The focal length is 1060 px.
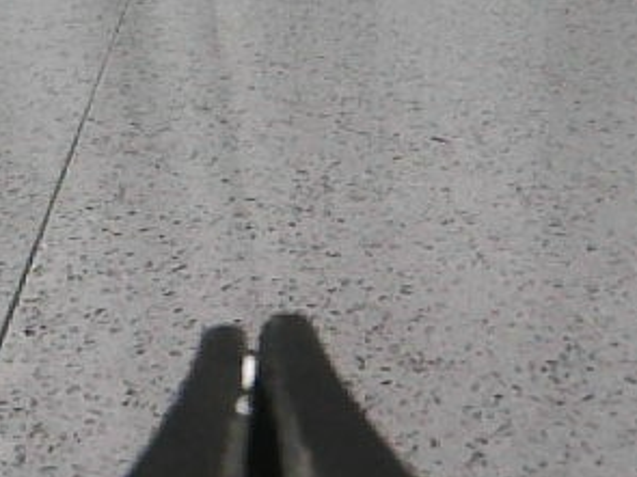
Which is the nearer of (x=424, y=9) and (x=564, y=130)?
(x=564, y=130)

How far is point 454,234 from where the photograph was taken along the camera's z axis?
11.98 inches

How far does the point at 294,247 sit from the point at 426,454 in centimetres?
8.4

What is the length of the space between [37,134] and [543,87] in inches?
7.12

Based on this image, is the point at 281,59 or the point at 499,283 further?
the point at 281,59

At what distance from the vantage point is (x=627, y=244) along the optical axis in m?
0.299

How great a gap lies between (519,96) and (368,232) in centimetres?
10.9

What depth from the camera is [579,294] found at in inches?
11.00

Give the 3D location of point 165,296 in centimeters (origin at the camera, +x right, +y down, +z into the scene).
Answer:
(-4.0, 1.5, 27.9)

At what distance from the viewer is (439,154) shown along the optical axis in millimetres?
345

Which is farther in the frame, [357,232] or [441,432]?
[357,232]

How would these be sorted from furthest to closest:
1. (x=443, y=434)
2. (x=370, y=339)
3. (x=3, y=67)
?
(x=3, y=67)
(x=370, y=339)
(x=443, y=434)

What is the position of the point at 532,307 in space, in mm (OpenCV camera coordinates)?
(53, 17, 275)

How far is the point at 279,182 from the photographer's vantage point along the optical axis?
1.079 ft

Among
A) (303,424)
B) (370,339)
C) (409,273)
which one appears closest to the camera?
(303,424)

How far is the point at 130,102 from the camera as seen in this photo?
14.98 inches

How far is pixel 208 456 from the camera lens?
0.285 feet

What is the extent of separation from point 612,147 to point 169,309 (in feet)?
0.521

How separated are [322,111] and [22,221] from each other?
115 millimetres

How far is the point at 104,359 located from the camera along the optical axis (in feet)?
0.845

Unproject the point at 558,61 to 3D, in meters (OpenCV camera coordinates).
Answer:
(0.092, -0.068, 0.409)

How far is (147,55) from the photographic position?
0.418 m
